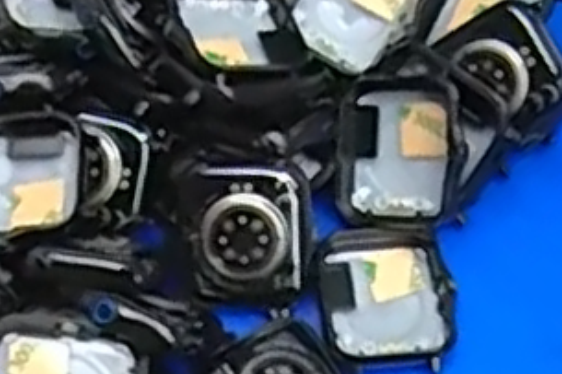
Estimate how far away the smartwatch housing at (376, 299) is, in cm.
32.7
